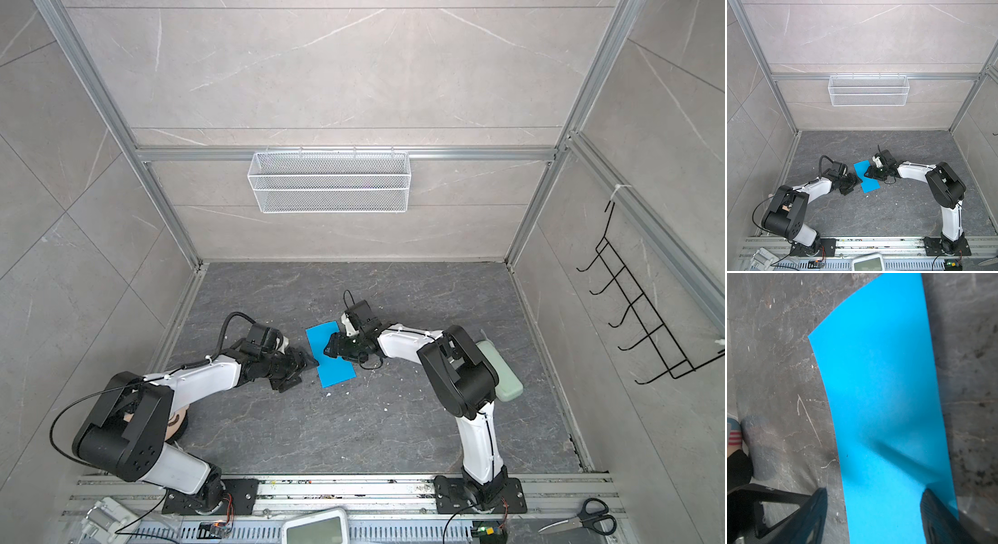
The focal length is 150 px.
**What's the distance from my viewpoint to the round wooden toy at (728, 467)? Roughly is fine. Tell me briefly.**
13 in, roughly.

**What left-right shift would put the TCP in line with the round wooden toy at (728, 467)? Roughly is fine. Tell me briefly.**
Approximately 12 in left.

